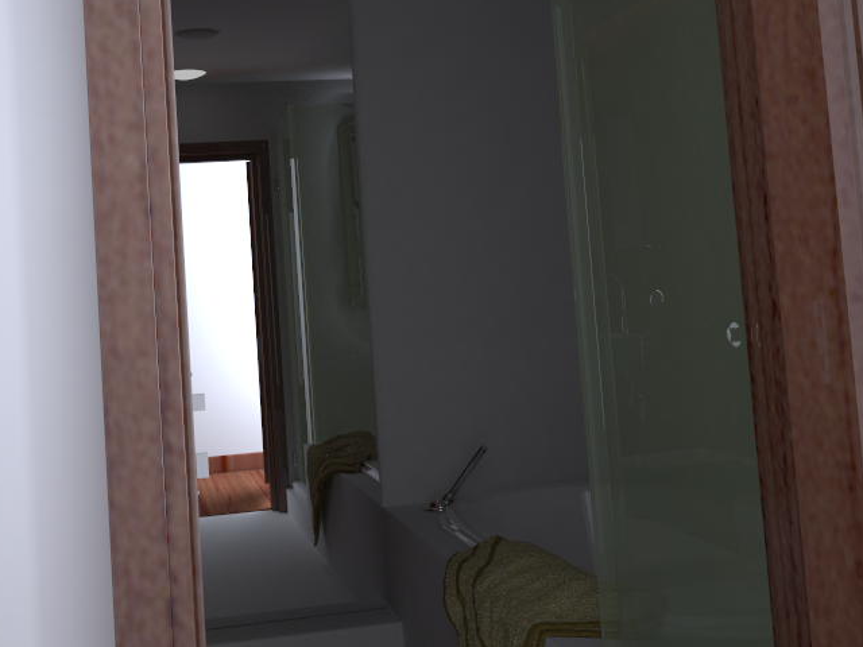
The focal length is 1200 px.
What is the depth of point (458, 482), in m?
3.801
